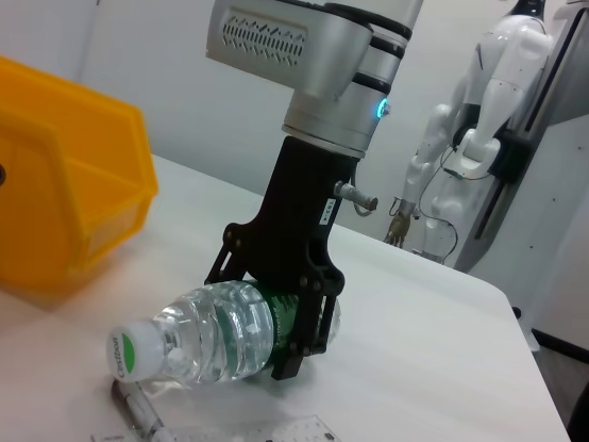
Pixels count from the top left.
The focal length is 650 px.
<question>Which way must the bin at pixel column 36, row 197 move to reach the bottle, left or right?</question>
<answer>right</answer>
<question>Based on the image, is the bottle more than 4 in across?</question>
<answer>nope</answer>
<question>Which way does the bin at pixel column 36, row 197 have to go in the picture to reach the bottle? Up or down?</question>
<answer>down</answer>
